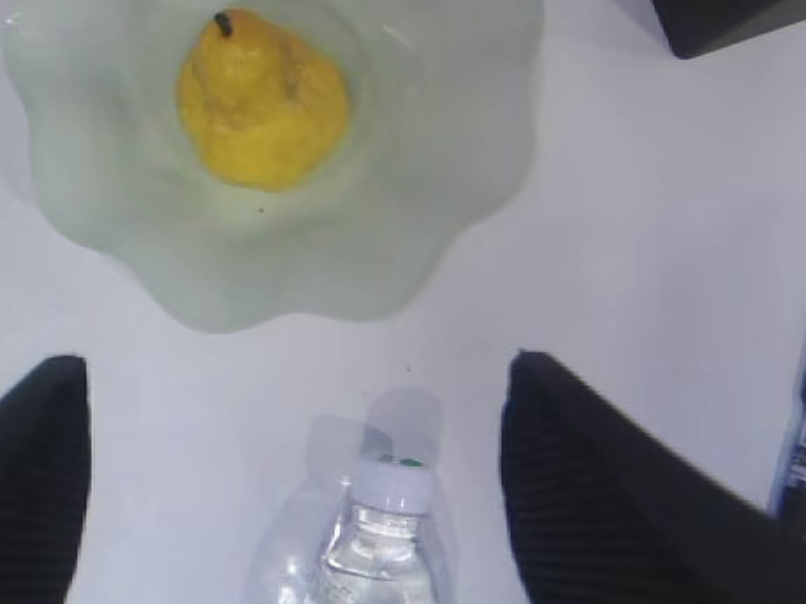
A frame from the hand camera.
Centring the yellow pear horizontally in the frame: does it need to travel right or left?
Answer: Right
If the robot picked up the yellow pear, would it need to carry it left or right to reach the pale green plate near (421, 219)?
Answer: Right
Moving the yellow pear toward the pale green plate near (421, 219): up or down, as seen in the picture?
Answer: Down
